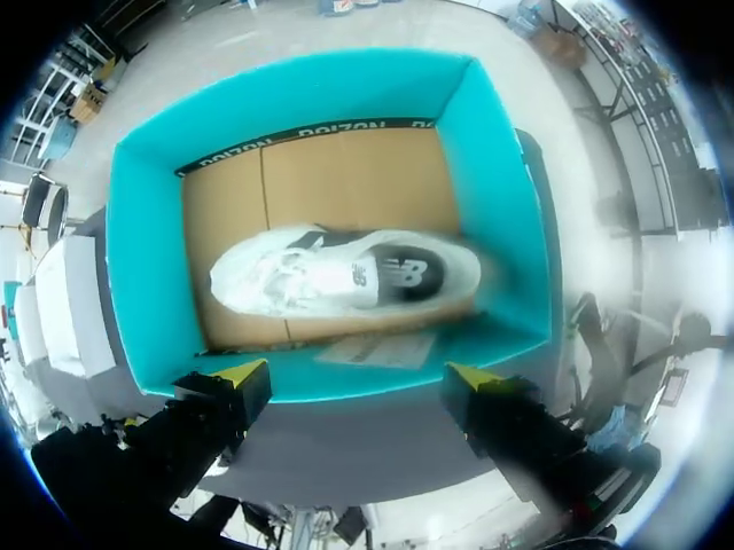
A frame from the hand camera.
Depth-wise, how much farther is the surface at (203, 313) than the surface at (474, 262) in centimeters? Digits only. -> 10.3
what is distance of the surface at (501, 118) to the camera
Answer in centimeters. Digits only. -> 15.7
What's the distance to the surface at (194, 319) from the camera position in centimeters? Digits only. -> 28.7
is the surface at (367, 205) further away than 20 cm from cam
(yes/no) -> Yes
